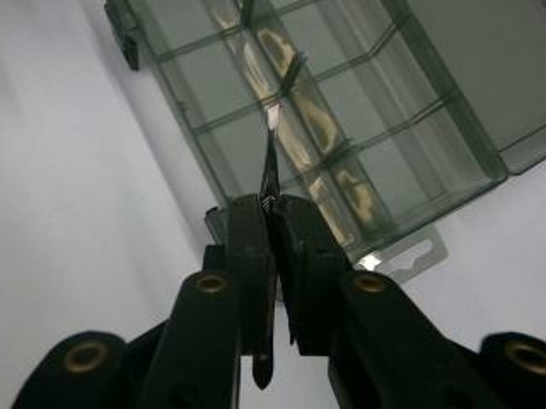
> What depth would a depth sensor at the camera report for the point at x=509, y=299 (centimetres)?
22.3 centimeters
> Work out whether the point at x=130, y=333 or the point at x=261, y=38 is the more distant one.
the point at x=261, y=38
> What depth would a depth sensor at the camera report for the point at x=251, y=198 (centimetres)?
11.0 centimeters
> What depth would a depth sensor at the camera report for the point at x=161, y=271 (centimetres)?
18.9 centimeters
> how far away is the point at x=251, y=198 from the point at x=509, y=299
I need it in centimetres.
18.8 centimeters
